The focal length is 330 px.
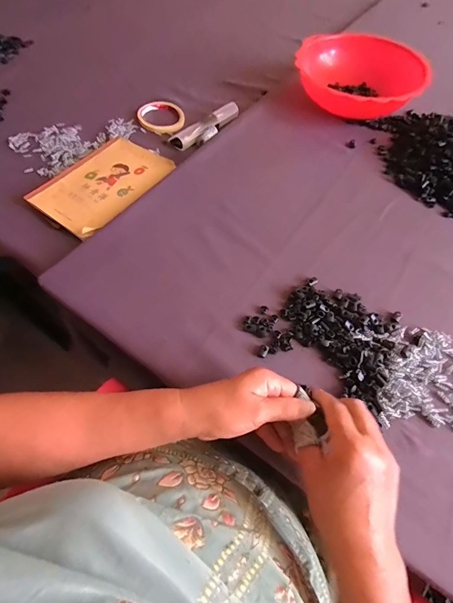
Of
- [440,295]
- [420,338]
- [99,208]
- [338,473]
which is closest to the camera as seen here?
[338,473]

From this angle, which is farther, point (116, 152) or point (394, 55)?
point (394, 55)

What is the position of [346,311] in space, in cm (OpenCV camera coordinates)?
(15.5, 1.3, 42.5)

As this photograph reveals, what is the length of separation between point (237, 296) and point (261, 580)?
29.8cm

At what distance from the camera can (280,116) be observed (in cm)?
68.4

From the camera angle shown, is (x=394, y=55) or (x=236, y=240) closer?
(x=236, y=240)

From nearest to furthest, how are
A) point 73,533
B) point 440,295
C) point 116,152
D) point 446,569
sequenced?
point 73,533 → point 446,569 → point 440,295 → point 116,152

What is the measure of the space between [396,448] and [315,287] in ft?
0.704

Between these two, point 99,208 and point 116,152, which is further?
point 116,152

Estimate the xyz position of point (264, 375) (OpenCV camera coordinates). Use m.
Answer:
(0.036, 0.071, 0.316)

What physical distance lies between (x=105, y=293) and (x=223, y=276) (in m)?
0.163

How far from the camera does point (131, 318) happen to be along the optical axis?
0.426 meters

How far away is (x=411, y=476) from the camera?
341mm

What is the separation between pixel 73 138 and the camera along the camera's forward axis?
0.634 m

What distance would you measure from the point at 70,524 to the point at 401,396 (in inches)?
13.75

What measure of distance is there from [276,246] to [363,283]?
0.137 meters

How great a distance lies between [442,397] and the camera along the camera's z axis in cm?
38.4

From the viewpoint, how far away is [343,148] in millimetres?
628

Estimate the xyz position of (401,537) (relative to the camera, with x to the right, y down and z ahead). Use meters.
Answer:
(0.166, 0.225, 0.313)

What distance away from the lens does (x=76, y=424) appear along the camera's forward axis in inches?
11.63

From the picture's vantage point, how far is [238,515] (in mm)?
288

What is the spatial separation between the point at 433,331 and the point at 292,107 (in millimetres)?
547

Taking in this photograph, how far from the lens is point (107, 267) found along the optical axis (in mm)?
452
